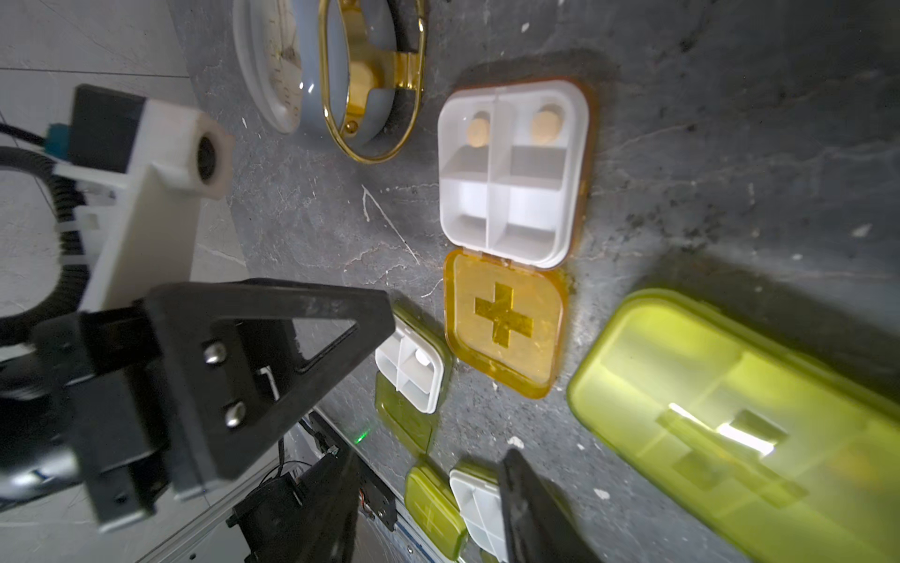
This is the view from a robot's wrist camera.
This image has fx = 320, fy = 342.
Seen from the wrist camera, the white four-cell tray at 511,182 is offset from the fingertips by 1.2 inches to the right.
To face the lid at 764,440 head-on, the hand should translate 4.2 inches to the right and 0.0 inches up.
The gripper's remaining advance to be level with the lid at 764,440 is 0.3 inches.
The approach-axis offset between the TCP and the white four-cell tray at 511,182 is 2.9 inches.
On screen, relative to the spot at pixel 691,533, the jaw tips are higher.
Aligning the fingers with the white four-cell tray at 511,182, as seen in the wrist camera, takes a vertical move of 2.5 inches up.
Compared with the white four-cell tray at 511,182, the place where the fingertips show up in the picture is lower.
